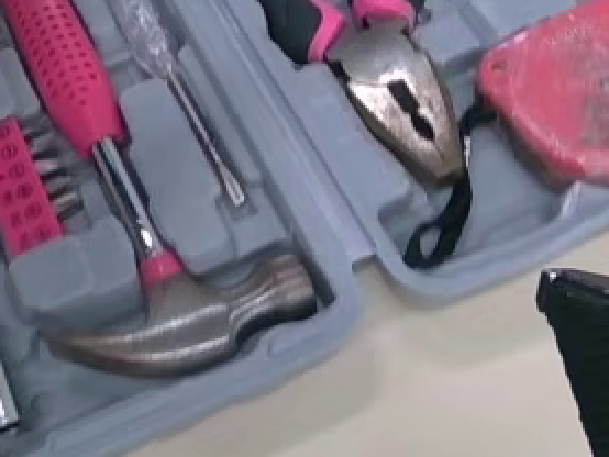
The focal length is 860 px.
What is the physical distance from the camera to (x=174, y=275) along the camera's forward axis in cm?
23.7

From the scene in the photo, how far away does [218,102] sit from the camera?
10.33 inches

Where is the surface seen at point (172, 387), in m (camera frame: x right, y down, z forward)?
(-0.035, 0.042, 0.224)

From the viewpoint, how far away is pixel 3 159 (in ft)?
0.835

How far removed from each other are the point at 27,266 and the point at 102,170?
3.8 cm

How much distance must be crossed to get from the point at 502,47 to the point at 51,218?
0.144 metres

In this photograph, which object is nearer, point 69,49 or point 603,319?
point 603,319

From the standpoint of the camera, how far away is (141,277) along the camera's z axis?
9.45 inches

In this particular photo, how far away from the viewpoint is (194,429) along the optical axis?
23.3cm

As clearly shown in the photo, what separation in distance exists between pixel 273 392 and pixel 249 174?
63 millimetres

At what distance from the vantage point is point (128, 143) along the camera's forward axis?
0.262m

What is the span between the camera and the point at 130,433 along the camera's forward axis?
0.708 ft

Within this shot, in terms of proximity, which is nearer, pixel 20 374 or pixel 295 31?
pixel 20 374

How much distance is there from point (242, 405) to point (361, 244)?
0.055 meters

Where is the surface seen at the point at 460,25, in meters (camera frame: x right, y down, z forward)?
(0.047, -0.064, 0.278)

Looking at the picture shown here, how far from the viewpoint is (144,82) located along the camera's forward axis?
0.271 metres

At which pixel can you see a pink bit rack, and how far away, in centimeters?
[9,165], 25.3 centimeters

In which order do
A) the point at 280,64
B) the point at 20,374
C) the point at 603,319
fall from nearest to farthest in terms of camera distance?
the point at 603,319 < the point at 20,374 < the point at 280,64
